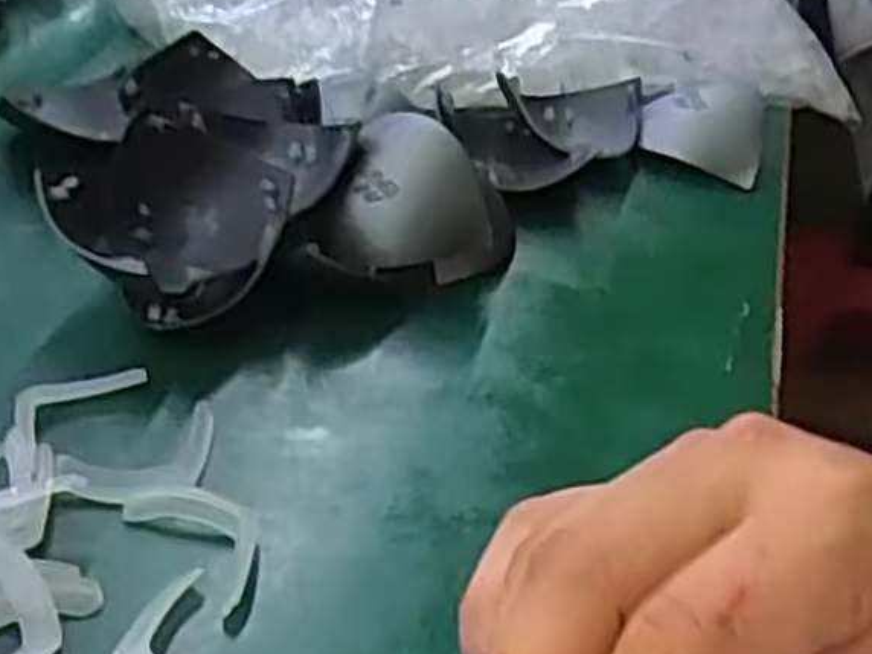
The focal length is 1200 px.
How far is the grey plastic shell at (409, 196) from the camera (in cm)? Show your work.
Endpoints: (306, 221), (512, 219)
Real span: about 7.1 cm
Span in the image = sqrt((512 - 306)^2 + (221 - 219)^2) = 206 px
Depth = focal length * real span / span in the image = 1200 * 7.1 / 206 = 41.4 cm
